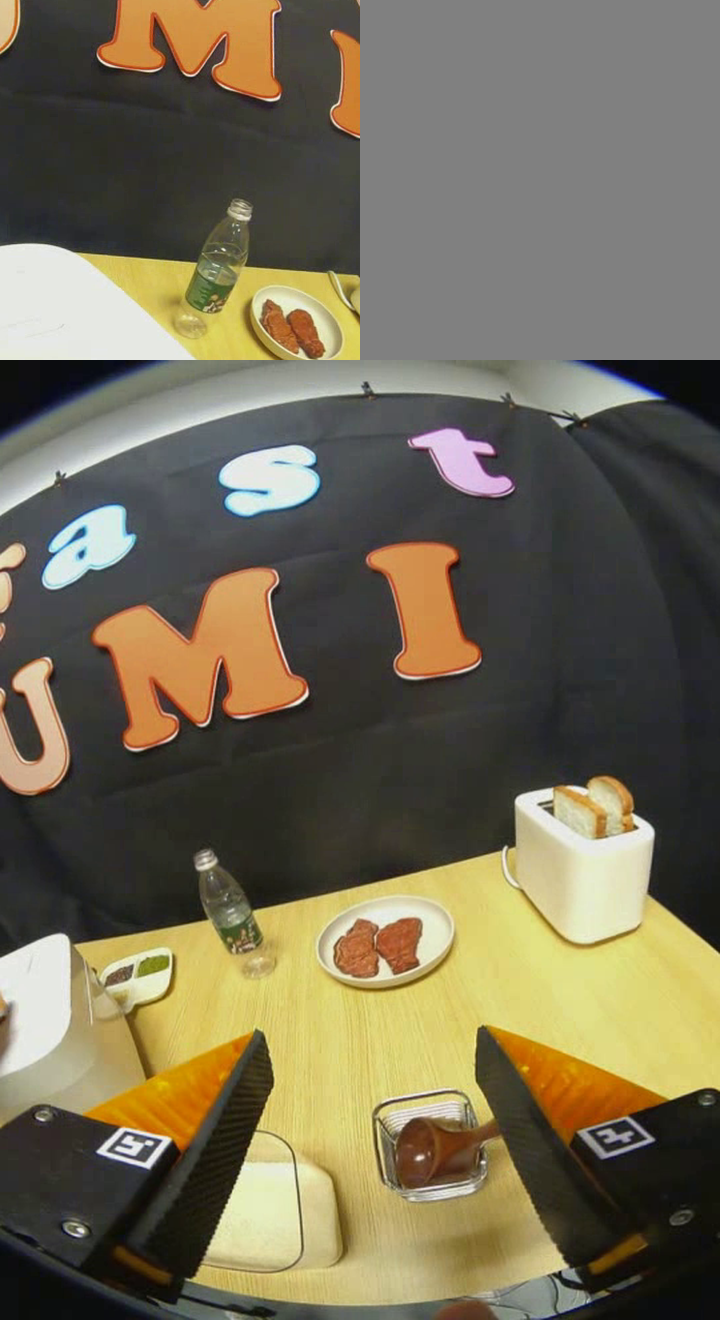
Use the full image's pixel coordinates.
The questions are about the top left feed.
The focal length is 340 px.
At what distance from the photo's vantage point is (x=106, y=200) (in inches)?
23.82

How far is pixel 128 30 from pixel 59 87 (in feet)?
0.570

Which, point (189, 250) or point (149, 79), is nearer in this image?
point (149, 79)

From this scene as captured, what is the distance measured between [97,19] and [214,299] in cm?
51.6

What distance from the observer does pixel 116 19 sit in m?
0.520

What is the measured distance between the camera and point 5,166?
541mm

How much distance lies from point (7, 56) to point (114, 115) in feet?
0.713

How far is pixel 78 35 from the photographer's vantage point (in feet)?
1.679

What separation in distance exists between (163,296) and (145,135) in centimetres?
30.5

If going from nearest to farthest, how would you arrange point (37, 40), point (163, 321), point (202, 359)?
1. point (202, 359)
2. point (163, 321)
3. point (37, 40)

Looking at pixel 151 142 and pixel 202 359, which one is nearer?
pixel 202 359

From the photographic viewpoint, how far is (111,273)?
0.505 meters

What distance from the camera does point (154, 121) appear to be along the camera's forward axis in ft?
1.920

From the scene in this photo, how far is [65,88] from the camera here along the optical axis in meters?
0.531

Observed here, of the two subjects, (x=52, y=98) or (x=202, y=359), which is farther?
(x=52, y=98)

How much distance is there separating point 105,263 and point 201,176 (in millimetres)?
256

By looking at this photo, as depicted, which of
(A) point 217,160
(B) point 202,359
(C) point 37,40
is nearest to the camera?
(B) point 202,359

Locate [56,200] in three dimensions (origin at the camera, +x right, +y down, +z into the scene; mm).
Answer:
(-229, 41, 583)

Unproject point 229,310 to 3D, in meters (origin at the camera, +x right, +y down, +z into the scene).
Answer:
(0.093, 0.216, 0.490)

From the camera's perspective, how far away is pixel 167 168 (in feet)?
2.017

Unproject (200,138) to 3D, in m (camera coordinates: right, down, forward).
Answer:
(0.042, -0.086, 0.613)

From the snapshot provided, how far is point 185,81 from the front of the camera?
0.579m

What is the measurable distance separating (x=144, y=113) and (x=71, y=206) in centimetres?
24.0
